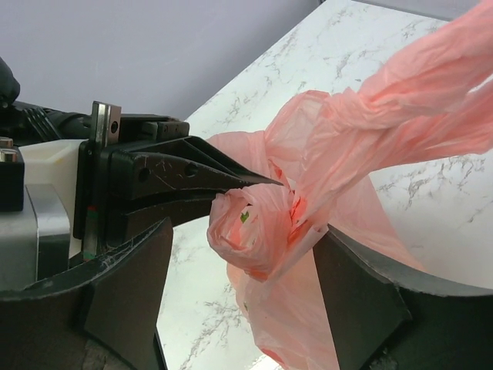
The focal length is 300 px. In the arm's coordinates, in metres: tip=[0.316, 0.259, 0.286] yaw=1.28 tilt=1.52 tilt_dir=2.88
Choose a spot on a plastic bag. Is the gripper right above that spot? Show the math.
Plastic bag: at (417, 112)
Going straight down, the gripper lands at: (350, 331)
Gap right in the image: about 0.089 m
Gap up in the image: about 0.027 m
Image right, in the arm's axes = (cos(yaw), sin(yaw)) = (cos(1.28), sin(1.28)) = (0.287, 0.958)
Image up, in the arm's axes = (-sin(yaw), cos(yaw)) = (-0.958, 0.287)
Move = gap right * image right + gap up * image up = 0.089 * (0.287, 0.958) + 0.027 * (-0.958, 0.287) = (0.000, 0.093) m
Target = tip + move = (0.316, 0.259) + (0.000, 0.093) = (0.316, 0.352) m
Distance to move = sqrt(0.000^2 + 0.093^2) = 0.093 m
Lined up (within 0.02 m)? 0.093 >= 0.02, so no
